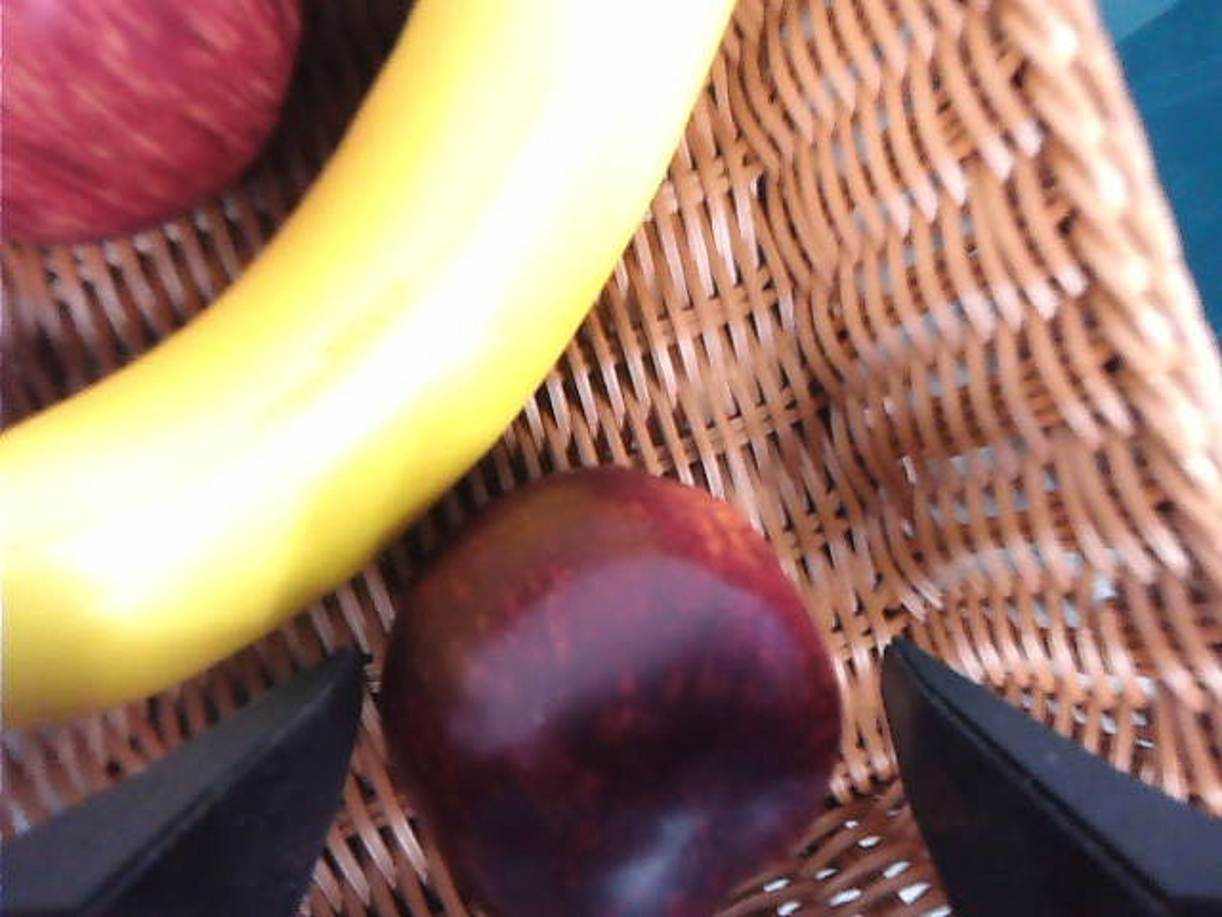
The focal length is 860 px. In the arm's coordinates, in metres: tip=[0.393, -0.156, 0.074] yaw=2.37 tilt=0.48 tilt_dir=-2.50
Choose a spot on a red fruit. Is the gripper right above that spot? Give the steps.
Red fruit: at (134, 98)
Spot straight below the gripper: (632, 668)
Offset right in the image ≈ -0.062 m
Offset up in the image ≈ 0.071 m
Image right, in the arm's axes = (cos(yaw), sin(yaw)) = (cos(2.37), sin(2.37)) = (-0.717, 0.697)
Image up, in the arm's axes = (-sin(yaw), cos(yaw)) = (-0.697, -0.717)
Move = offset right × image right + offset up × image up = -0.062 × (-0.717, 0.697) + 0.071 × (-0.697, -0.717) = (-0.005, -0.094) m
New position = tip + move = (0.393, -0.156) + (-0.005, -0.094) = (0.388, -0.250) m
Distance to move = √((-0.005)² + (-0.094)²) = 0.094 m
Lined up (within 0.02 m)? 0.094 ≥ 0.02, so no
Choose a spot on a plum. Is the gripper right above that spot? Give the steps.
Plum: at (611, 690)
Spot straight below the gripper: (632, 668)
Offset right in the image ≈ -0.004 m
Offset up in the image ≈ 0.001 m
Image right, in the arm's axes = (cos(yaw), sin(yaw)) = (cos(2.37), sin(2.37)) = (-0.717, 0.697)
Image up, in the arm's axes = (-sin(yaw), cos(yaw)) = (-0.697, -0.717)
Move = offset right × image right + offset up × image up = -0.004 × (-0.717, 0.697) + 0.001 × (-0.697, -0.717) = (0.002, -0.004) m
New position = tip + move = (0.393, -0.156) + (0.002, -0.004) = (0.395, -0.160) m
Distance to move = √(0.002² + (-0.004)²) = 0.004 m
Lined up (within 0.02 m)? 0.004 < 0.02, so yes
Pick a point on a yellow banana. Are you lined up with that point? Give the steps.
Yellow banana: at (384, 344)
Spot straight below the gripper: (632, 668)
Offset right in the image ≈ -0.033 m
Offset up in the image ≈ 0.044 m
Image right, in the arm's axes = (cos(yaw), sin(yaw)) = (cos(2.37), sin(2.37)) = (-0.717, 0.697)
Image up, in the arm's axes = (-sin(yaw), cos(yaw)) = (-0.697, -0.717)
Move = offset right × image right + offset up × image up = -0.033 × (-0.717, 0.697) + 0.044 × (-0.697, -0.717) = (-0.007, -0.055) m
New position = tip + move = (0.393, -0.156) + (-0.007, -0.055) = (0.386, -0.211) m
Distance to move = √((-0.007)² + (-0.055)²) = 0.055 m
Lined up (within 0.02 m)? 0.055 ≥ 0.02, so no
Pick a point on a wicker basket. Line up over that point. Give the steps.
Wicker basket: at (917, 383)
Spot straight below the gripper: (632, 668)
Offset right in the image ≈ 0.049 m
Offset up in the image ≈ 0.045 m
Image right, in the arm's axes = (cos(yaw), sin(yaw)) = (cos(2.37), sin(2.37)) = (-0.717, 0.697)
Image up, in the arm's axes = (-sin(yaw), cos(yaw)) = (-0.697, -0.717)
Move = offset right × image right + offset up × image up = 0.049 × (-0.717, 0.697) + 0.045 × (-0.697, -0.717) = (-0.066, 0.002) m
New position = tip + move = (0.393, -0.156) + (-0.066, 0.002) = (0.327, -0.154) m
Distance to move = √((-0.066)² + 0.002²) = 0.066 m
Already lined up (within 0.02 m)? 0.066 ≥ 0.02, so no
